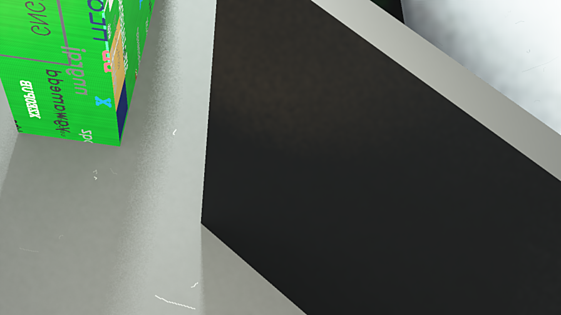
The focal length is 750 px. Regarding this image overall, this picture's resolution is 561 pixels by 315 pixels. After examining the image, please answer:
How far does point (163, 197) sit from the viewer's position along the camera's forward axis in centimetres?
44.1

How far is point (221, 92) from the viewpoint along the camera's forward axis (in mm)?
317

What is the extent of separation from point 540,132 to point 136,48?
30.0 centimetres

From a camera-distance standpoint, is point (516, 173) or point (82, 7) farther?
point (82, 7)

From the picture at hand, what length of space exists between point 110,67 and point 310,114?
0.485 feet

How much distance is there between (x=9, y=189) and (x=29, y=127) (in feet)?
0.128

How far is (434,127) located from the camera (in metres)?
0.237

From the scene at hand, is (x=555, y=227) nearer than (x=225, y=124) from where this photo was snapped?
Yes

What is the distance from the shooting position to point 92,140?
451 mm

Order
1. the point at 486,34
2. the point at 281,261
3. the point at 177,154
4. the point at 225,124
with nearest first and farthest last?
the point at 486,34 < the point at 225,124 < the point at 281,261 < the point at 177,154

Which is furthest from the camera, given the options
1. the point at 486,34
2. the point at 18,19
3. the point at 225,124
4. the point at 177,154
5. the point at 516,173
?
the point at 177,154

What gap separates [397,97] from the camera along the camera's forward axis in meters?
0.240

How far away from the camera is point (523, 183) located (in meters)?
0.226

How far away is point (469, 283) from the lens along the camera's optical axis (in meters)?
0.282

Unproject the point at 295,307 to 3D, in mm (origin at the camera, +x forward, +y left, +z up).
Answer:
(417, -8, -83)

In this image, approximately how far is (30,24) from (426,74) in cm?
21.6

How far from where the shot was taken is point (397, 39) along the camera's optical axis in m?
0.234

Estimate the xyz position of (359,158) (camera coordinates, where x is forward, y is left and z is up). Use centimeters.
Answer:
(27.8, -2.9, 0.0)

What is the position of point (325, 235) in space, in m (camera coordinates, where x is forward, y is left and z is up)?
(0.338, -0.020, -0.035)

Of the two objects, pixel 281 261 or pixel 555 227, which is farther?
pixel 281 261

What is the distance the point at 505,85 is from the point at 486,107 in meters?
0.064

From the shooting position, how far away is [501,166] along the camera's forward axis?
22.8 cm

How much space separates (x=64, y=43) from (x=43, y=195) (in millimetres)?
102
